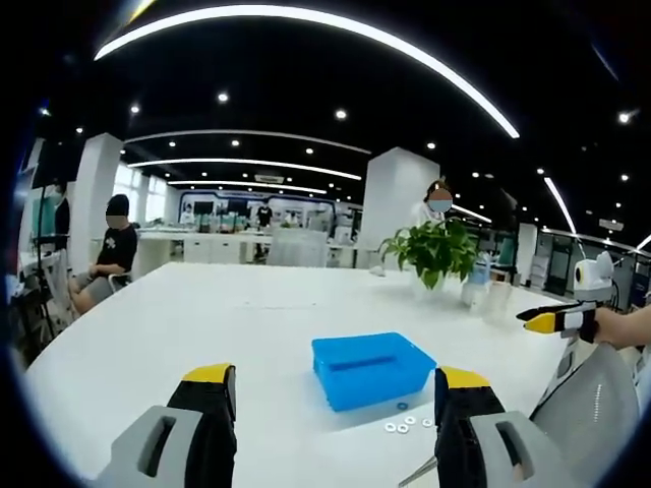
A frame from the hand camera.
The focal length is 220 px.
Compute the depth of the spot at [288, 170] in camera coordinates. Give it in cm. 467.5 cm
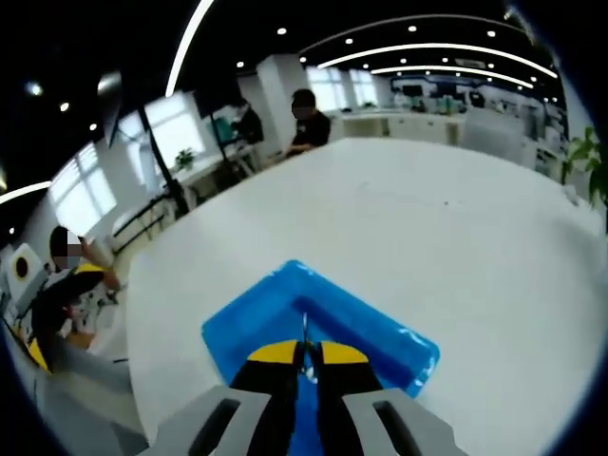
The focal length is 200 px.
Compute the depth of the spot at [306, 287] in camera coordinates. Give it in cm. 21.0 cm
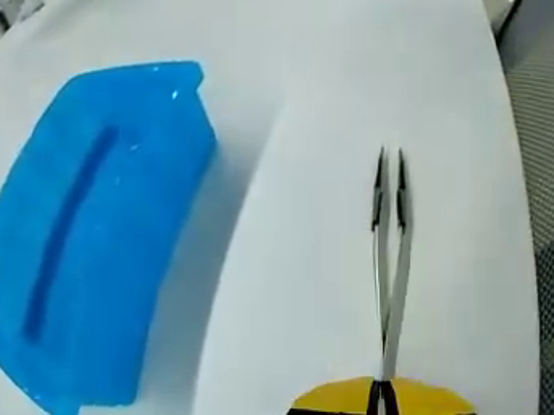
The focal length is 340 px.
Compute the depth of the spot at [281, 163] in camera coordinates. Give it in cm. 18.5 cm
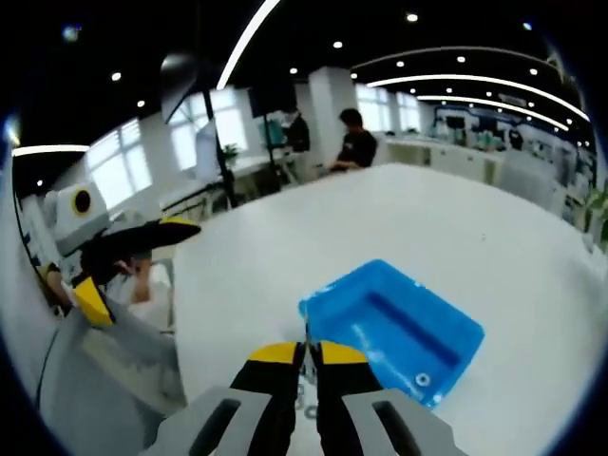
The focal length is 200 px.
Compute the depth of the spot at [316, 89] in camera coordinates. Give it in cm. 304.5 cm
